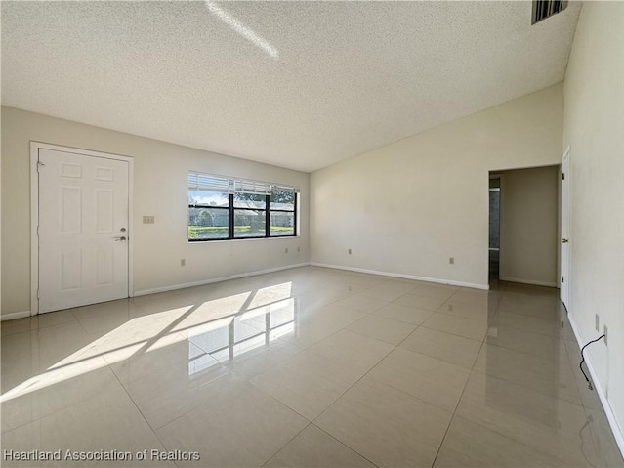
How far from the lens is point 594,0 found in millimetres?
2132

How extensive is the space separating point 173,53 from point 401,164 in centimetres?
436

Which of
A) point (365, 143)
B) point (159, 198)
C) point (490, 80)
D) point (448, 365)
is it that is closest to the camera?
point (448, 365)

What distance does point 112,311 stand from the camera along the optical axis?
3.45m

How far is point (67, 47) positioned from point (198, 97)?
3.90 feet

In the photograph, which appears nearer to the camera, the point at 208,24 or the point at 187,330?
the point at 208,24

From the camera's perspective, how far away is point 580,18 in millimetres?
2596

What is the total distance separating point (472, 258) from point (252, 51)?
459 cm

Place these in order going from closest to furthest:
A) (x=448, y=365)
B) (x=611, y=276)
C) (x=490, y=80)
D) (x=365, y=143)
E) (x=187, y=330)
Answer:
1. (x=611, y=276)
2. (x=448, y=365)
3. (x=187, y=330)
4. (x=490, y=80)
5. (x=365, y=143)

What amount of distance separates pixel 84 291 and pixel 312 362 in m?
3.50

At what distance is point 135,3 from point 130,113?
5.84 ft

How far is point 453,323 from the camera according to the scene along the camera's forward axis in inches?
119

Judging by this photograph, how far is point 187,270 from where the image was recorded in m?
4.74

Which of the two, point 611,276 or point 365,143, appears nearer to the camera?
point 611,276

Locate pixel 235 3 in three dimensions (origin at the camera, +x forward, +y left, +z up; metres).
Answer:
(2.10, 0.61, 1.84)

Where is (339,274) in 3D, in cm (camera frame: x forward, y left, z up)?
(594, -61, -90)

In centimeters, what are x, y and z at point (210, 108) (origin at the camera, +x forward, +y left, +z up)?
(353, 135, 167)

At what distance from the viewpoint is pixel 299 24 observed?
2380 millimetres

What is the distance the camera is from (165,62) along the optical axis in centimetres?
260

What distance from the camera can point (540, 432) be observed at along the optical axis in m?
1.45

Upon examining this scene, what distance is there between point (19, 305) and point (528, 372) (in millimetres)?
5316

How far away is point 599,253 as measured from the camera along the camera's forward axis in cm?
192

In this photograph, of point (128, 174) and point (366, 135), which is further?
point (366, 135)
